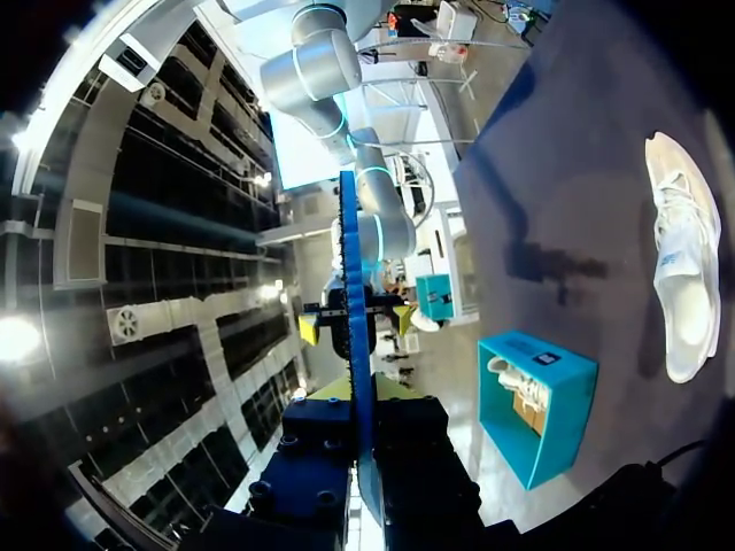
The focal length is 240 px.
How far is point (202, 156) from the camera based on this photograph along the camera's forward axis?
15.764 ft

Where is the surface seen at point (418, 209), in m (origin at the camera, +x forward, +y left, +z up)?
(3.838, -0.882, 1.190)

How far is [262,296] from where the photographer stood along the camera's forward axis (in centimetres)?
744.0

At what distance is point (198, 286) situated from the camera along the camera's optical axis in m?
4.934

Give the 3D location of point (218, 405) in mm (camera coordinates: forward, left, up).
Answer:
(4850, 3795, -3226)

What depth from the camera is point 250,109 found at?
6340 millimetres

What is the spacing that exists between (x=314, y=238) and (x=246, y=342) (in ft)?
13.029

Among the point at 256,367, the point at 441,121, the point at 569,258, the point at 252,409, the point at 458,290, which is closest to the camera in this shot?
the point at 569,258

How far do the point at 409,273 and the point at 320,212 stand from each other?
13.970ft

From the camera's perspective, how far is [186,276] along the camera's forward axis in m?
4.599

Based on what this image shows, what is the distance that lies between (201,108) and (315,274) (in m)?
6.582

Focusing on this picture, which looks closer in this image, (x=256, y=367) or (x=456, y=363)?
(x=456, y=363)

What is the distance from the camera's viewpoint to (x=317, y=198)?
24.287 ft

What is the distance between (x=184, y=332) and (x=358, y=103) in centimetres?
574.8

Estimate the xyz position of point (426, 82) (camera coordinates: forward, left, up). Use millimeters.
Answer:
(2374, -826, 2685)

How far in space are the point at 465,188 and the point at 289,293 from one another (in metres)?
8.121

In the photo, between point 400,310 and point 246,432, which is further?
point 246,432

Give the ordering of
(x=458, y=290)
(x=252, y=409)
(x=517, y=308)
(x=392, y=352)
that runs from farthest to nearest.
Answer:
(x=392, y=352), (x=252, y=409), (x=458, y=290), (x=517, y=308)

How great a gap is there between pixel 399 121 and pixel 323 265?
17.614 ft

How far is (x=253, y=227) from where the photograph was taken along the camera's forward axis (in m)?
7.069

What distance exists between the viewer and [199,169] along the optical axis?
479.8cm

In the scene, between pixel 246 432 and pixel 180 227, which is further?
pixel 246 432

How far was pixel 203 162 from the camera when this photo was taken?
489.7 cm
